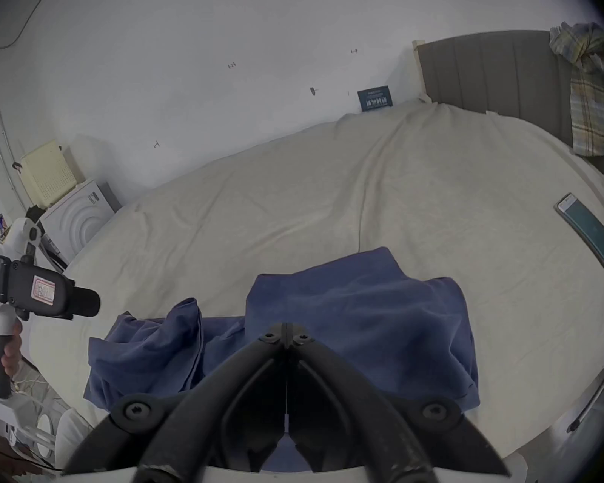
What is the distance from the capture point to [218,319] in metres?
0.234

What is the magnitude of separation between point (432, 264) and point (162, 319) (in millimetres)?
360

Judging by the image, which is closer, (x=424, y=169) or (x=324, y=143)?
(x=424, y=169)

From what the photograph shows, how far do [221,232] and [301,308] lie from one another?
261 millimetres

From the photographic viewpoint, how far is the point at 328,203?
35.7cm

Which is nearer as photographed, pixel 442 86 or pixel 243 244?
pixel 243 244

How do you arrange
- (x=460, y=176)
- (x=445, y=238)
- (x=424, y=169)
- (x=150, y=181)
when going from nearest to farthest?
(x=445, y=238)
(x=460, y=176)
(x=424, y=169)
(x=150, y=181)

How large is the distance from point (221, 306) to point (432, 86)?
1.162m

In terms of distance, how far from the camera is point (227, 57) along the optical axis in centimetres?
76.6

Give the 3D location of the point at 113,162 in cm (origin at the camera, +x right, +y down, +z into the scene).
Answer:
(-135.0, -55.9, 106.4)

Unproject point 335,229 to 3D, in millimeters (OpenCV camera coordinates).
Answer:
(48, -16, 300)

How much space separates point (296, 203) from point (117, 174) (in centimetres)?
158.4

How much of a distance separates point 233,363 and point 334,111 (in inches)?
45.95

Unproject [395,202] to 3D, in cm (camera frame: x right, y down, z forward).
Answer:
(14.1, -5.7, 30.1)

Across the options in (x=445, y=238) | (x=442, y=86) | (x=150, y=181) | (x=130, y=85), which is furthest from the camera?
(x=150, y=181)

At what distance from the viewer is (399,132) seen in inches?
19.54

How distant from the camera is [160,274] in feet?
1.148

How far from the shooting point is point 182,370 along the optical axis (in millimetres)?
166

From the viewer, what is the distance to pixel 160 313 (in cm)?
27.1

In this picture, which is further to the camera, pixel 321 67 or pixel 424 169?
pixel 321 67

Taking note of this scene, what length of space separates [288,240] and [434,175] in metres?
0.273

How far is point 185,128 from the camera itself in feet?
3.245

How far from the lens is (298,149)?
66.4cm
